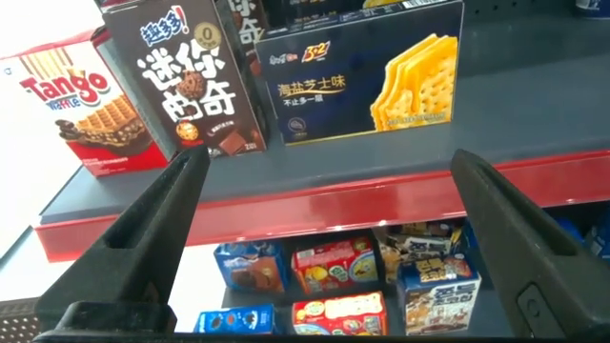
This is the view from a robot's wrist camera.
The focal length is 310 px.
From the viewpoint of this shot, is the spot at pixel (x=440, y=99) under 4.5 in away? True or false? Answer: False
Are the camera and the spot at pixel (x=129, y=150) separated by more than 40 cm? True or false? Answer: False
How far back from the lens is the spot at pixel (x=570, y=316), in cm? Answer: 6.8 cm
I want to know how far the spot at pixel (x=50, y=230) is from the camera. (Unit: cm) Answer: 29.6 cm
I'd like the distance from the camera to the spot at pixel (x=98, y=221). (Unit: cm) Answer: 28.9 cm
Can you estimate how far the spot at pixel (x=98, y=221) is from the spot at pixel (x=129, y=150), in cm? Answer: 7.3 cm
